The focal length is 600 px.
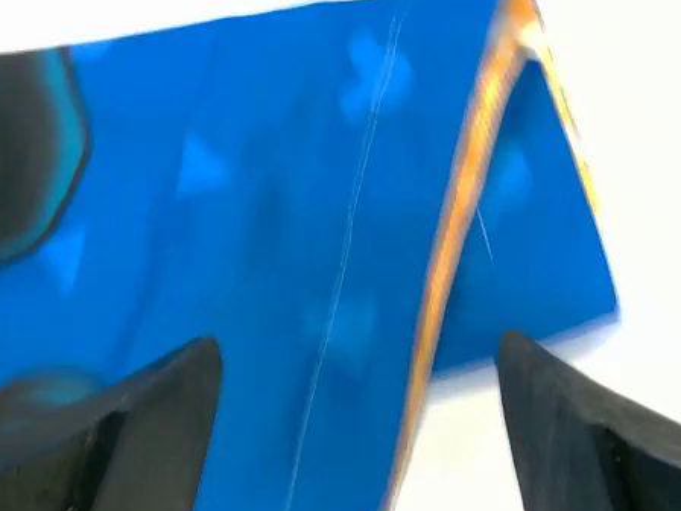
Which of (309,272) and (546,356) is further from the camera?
(309,272)

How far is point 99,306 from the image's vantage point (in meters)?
0.298

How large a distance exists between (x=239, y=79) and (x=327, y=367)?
0.441 ft

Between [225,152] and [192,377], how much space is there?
0.159 metres

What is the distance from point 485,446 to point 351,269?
0.091m

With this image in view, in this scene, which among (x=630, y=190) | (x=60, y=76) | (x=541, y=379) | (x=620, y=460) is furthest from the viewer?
(x=60, y=76)

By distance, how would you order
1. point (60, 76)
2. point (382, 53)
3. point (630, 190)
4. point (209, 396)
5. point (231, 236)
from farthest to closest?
point (60, 76), point (231, 236), point (382, 53), point (630, 190), point (209, 396)

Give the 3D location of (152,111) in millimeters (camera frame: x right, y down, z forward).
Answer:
(-89, -68, 292)

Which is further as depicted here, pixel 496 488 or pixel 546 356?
pixel 496 488

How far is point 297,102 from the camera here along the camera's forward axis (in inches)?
10.43

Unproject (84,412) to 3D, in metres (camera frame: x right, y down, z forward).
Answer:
(-0.040, 0.025, 0.097)

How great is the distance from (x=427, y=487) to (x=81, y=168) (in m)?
0.223

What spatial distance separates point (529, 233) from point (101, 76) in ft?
0.722

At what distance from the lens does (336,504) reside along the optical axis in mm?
257

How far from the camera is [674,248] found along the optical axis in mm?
216

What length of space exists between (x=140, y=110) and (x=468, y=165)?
16.1 centimetres

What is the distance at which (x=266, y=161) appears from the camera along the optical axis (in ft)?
0.878

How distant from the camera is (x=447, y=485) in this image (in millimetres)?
244

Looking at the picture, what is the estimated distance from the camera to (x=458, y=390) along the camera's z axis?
243mm

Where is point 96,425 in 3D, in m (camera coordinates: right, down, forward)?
(-0.036, 0.025, 0.092)

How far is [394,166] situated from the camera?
0.815 feet

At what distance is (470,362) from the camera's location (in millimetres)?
240

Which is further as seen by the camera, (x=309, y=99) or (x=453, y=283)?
(x=309, y=99)
